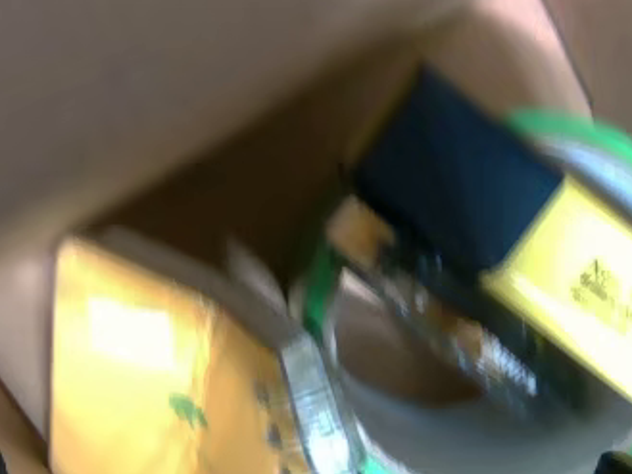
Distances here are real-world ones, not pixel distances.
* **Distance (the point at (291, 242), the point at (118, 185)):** 4.9 centimeters
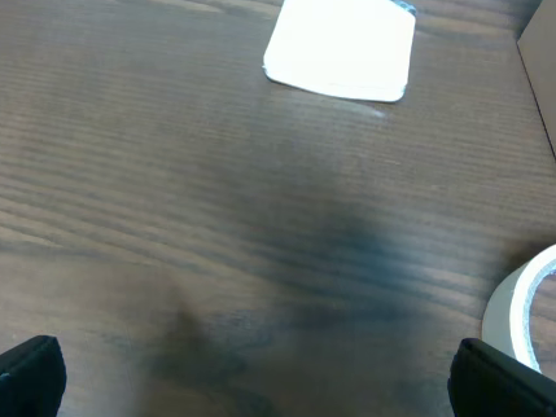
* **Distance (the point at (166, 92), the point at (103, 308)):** 12.8 centimeters
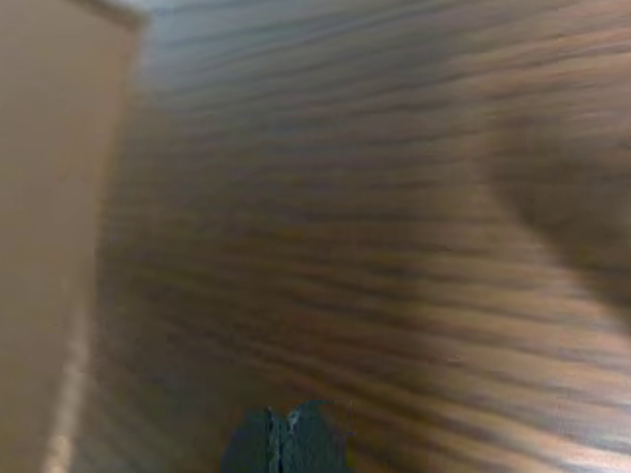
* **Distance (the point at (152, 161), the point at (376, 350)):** 13.0 centimeters
